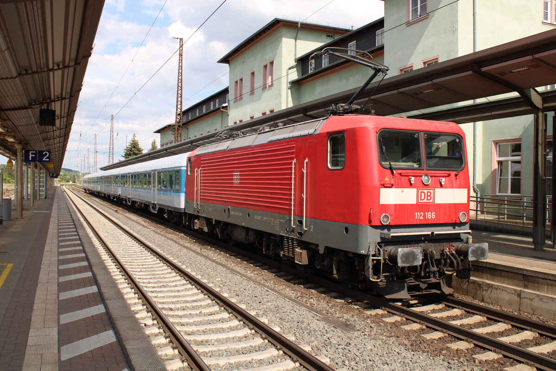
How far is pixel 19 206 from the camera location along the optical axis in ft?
72.3

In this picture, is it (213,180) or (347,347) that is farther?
(213,180)

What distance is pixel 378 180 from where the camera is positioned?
6855 millimetres

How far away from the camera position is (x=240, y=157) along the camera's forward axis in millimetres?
11484

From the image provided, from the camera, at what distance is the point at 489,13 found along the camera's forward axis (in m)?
17.0

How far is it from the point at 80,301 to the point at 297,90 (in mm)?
22448

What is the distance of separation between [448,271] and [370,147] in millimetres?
2515

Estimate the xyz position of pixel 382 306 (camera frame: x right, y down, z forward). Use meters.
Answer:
(1.75, 2.02, 7.09)

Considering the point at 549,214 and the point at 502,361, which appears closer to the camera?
the point at 502,361

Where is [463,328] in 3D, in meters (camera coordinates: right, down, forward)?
(2.55, 1.97, 5.85)

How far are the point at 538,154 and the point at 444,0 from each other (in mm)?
9649

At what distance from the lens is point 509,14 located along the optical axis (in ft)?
57.3

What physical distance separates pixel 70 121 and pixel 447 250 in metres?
16.3

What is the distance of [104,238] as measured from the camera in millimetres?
14406

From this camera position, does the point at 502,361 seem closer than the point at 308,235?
Yes

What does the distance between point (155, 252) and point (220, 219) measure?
209cm

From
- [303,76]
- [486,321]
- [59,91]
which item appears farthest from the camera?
[303,76]

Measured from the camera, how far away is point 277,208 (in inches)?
370

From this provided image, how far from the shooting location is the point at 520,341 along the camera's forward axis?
5.71m

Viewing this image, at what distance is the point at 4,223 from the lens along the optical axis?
19156 mm

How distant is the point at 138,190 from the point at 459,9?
62.5 feet

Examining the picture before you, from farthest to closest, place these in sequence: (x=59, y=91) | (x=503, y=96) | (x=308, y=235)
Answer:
1. (x=503, y=96)
2. (x=59, y=91)
3. (x=308, y=235)

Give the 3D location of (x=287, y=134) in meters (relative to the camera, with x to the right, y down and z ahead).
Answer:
(0.21, -1.11, 9.20)
